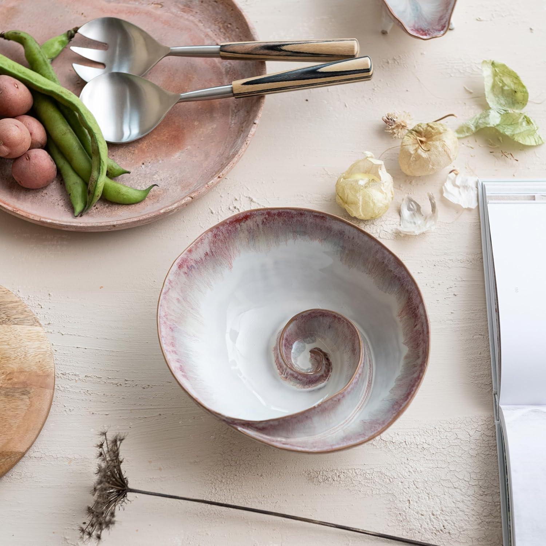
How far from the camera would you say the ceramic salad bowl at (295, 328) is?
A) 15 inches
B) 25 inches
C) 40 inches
B
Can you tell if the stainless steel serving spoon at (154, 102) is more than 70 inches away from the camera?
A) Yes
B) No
B
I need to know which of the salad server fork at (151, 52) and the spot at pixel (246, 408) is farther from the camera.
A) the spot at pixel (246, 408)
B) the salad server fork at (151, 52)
B
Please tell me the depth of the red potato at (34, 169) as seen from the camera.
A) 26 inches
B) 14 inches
A
